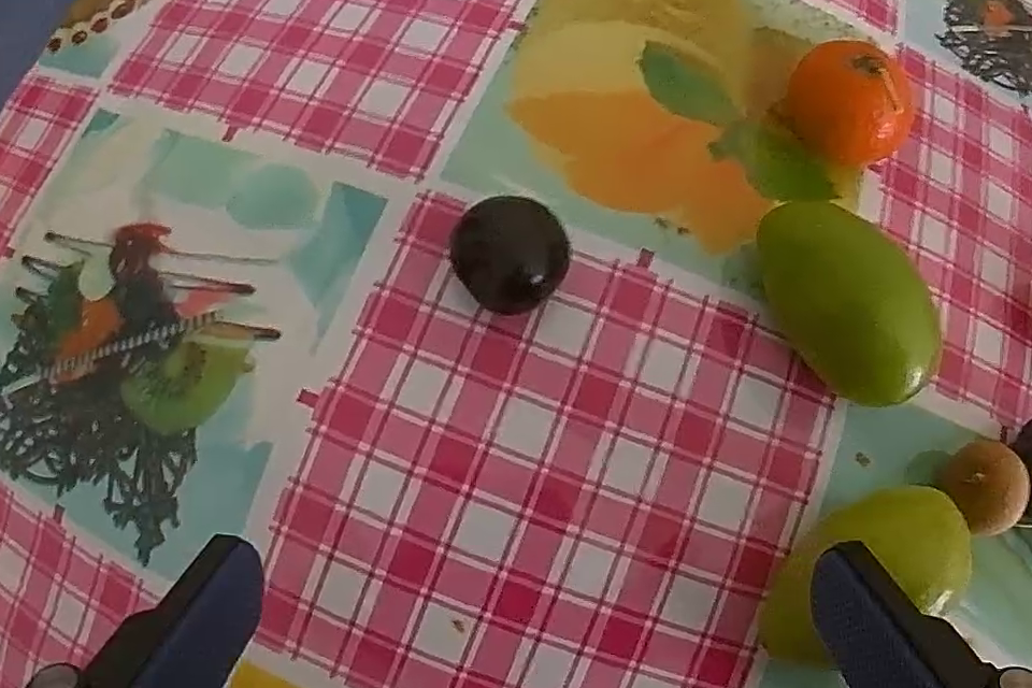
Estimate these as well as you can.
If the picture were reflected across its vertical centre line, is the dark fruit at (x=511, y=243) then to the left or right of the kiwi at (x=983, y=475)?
right
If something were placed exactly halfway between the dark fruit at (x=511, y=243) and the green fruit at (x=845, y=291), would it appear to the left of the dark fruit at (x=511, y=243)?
no
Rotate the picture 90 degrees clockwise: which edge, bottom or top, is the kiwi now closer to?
bottom
